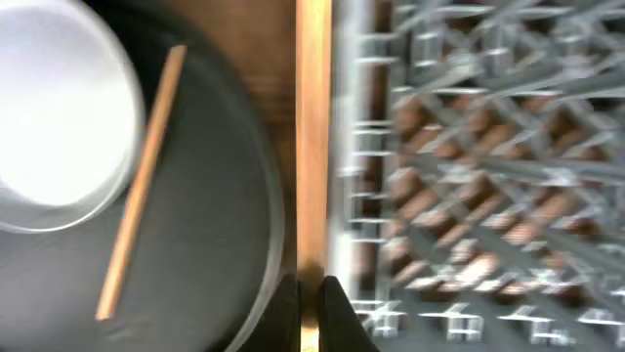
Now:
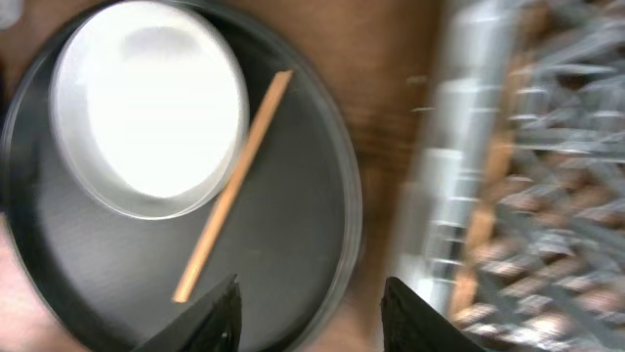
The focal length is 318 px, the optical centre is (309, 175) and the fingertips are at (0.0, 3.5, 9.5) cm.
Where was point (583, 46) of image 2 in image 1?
out of view
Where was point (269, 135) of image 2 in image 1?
[173, 117]
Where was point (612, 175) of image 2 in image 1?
[511, 110]
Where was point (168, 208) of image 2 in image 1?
[72, 214]
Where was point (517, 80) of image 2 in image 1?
[409, 27]
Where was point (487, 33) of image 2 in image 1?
out of view
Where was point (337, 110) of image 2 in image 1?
[237, 80]
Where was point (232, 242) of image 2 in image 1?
[153, 240]
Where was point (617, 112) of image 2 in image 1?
[504, 49]
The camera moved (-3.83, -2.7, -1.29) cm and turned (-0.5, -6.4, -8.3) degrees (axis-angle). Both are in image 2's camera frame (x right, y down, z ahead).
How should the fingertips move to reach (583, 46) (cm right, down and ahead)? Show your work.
In image 1: out of view, so can't triangulate
Depth ~ 21.7 cm
Right of the camera ~ 18.9 cm
Down from the camera ~ -8.9 cm
Offset = (right, down, depth) - fingertips = (18.9, -8.9, 21.7) - (0.0, 3.5, 9.5) = (18.9, -12.4, 12.2) cm
Between the fingers? no
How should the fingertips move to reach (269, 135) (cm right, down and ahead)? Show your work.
In image 1: (173, 117)
Lens distortion: small
With the camera's turn undone = (173, 117) rotated by (0.5, 6.4, 8.3) degrees = (222, 101)
Parallax in x = 222 - 269 = -47 px
Pixels from centre = 222 - 309 = -87 px
Depth = (focal length * move right - pixels from centre * move ahead) / parallax = (318 * (-3.83) - (-87) * (-1.29)) / (-47) = (-1217.94 - 112.23) / (-47) = -1330.17 / (-47) = 28.3 cm
Right of the camera = (x - centre x) * depth / focal length = (269 - 309) * 28.3 / 318 = -3.6 cm
Down from the camera = (y - centre y) * depth / focal length = (135 - 175) * 28.3 / 318 = -3.6 cm
Offset = (right, down, depth) - fingertips = (-3.6, -3.6, 28.3) - (0.0, 3.5, 9.5) = (-3.6, -7.1, 18.8) cm
Between the fingers? no
